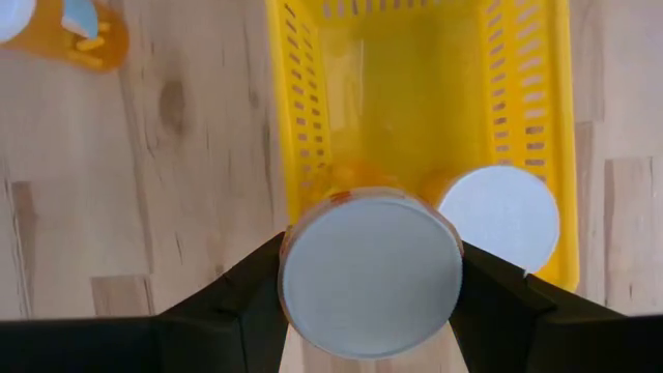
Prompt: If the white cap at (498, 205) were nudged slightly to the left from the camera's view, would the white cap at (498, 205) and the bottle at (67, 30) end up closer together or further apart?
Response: Closer together.

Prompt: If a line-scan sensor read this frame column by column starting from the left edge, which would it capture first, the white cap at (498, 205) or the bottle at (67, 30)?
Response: The bottle.

